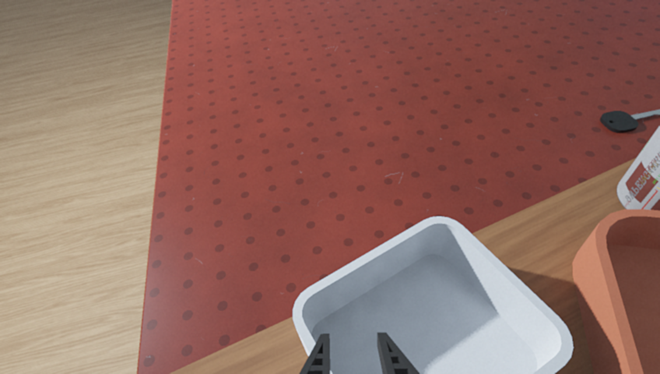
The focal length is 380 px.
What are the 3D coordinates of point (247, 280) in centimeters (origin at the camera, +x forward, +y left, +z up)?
(27.4, 6.0, -6.7)

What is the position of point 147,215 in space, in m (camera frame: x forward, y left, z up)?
(1.250, 0.599, -0.093)

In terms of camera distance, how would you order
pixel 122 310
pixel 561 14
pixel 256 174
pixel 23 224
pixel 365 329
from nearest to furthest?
pixel 365 329 < pixel 256 174 < pixel 561 14 < pixel 122 310 < pixel 23 224

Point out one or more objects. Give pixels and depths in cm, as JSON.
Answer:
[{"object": "tray", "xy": [433, 309], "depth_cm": 24.2}, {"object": "key", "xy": [624, 120], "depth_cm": 33.7}]

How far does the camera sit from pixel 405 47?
1.509ft

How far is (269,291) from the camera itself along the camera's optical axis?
0.875ft

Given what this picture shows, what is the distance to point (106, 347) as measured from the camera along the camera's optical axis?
97.2 centimetres

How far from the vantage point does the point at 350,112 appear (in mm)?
388

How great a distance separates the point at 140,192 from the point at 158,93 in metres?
0.61

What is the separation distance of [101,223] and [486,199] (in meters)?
1.29

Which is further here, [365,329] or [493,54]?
[493,54]

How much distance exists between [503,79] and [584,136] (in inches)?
4.07

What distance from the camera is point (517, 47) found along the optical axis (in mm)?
435

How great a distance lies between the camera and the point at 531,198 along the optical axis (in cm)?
29.7

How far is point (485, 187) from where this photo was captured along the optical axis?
308 mm

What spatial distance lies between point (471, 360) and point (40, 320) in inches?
48.23

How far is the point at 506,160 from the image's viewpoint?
1.065 ft

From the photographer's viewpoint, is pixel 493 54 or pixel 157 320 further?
pixel 493 54
